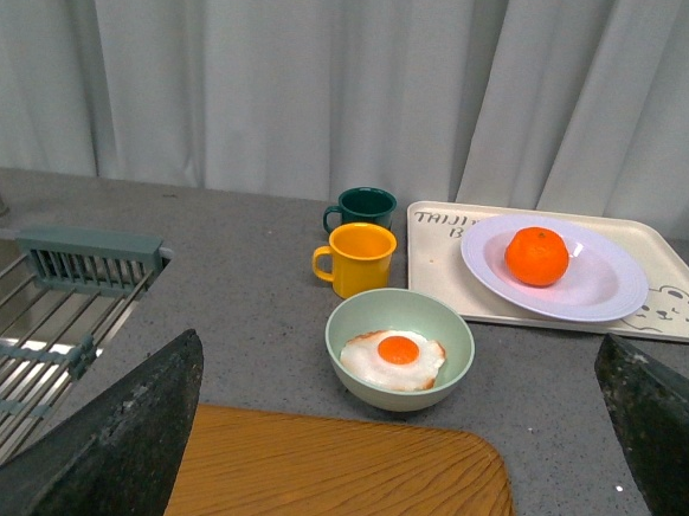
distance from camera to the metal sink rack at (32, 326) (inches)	23.9
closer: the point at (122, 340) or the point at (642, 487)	point at (642, 487)
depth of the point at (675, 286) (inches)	24.0
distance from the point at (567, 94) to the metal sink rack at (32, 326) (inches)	30.5
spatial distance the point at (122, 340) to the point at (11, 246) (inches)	12.5
